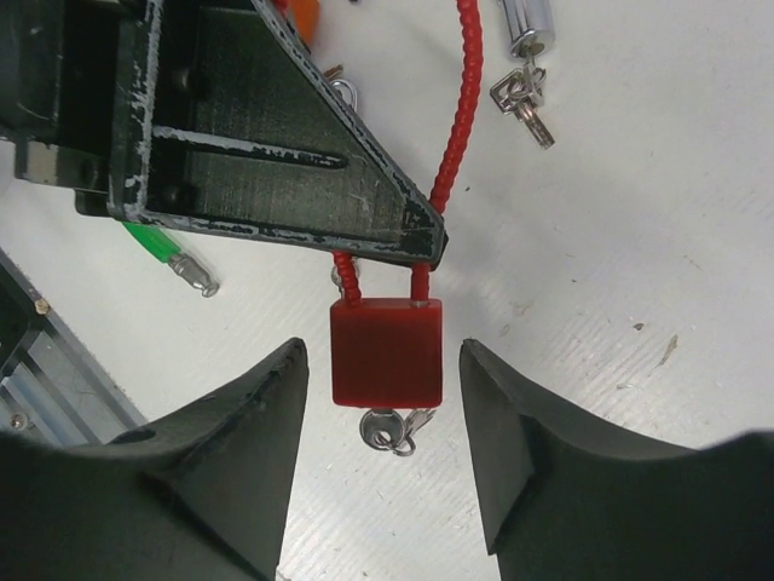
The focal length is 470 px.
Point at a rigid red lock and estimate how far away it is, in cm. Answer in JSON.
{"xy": [385, 339], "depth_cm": 13.4}
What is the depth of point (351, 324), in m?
0.134
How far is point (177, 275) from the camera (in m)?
0.272
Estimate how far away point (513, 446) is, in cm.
8.6
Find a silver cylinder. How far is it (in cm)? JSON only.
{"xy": [530, 21], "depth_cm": 20.6}
